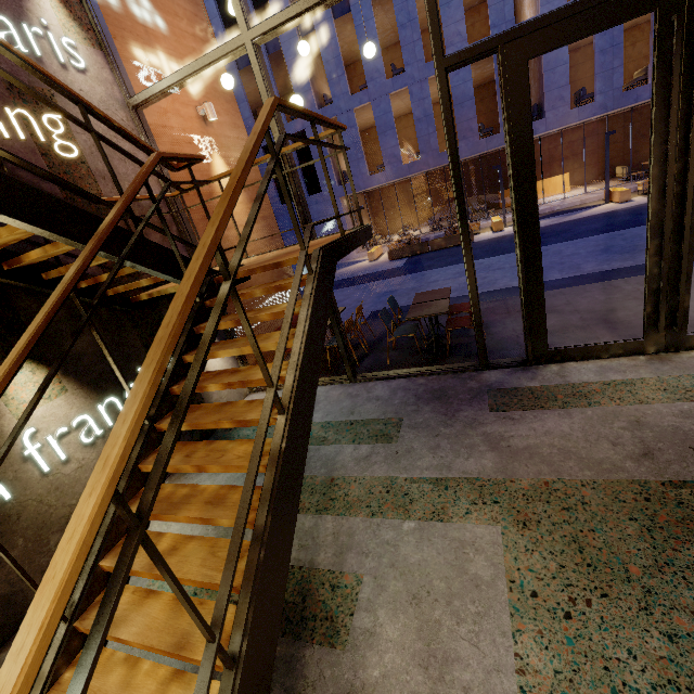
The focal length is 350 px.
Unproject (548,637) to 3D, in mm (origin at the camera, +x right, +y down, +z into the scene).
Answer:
(1164, 1678, 2008)

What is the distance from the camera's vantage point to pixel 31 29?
373 centimetres

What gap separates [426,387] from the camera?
485 centimetres

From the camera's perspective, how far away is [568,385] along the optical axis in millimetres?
4043

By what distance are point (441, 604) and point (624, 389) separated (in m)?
3.00

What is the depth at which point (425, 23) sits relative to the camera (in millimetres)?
20922

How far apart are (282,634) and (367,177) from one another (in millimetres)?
21161

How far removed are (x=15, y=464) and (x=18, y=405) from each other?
0.54m

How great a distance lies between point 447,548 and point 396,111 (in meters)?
25.7

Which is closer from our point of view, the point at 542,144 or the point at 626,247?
the point at 626,247

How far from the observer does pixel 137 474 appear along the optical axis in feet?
8.04

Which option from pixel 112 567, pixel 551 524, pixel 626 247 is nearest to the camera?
pixel 112 567

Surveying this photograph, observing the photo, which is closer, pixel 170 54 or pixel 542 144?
pixel 170 54

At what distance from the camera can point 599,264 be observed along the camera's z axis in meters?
8.73

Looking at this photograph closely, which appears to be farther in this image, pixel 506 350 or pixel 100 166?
pixel 506 350

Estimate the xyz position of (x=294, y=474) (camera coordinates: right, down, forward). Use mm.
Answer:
(-323, 782, 2129)

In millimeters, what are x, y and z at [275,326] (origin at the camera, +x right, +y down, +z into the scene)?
(-1509, -426, 7371)

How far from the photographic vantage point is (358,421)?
4555 millimetres

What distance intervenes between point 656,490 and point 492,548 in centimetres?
132

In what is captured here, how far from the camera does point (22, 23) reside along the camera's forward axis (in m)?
3.65

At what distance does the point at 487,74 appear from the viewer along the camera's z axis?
65.2ft

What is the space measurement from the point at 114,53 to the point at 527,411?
270 inches

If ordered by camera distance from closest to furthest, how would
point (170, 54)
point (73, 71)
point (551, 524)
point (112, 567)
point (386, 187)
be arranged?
point (112, 567)
point (551, 524)
point (73, 71)
point (170, 54)
point (386, 187)
